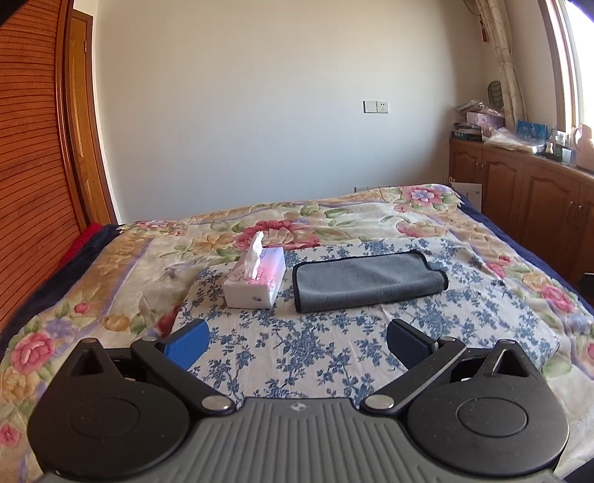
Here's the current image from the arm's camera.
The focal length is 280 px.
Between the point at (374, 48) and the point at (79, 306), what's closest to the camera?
point at (79, 306)
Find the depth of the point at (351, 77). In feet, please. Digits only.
4.8
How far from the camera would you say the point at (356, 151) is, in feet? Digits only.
5.5
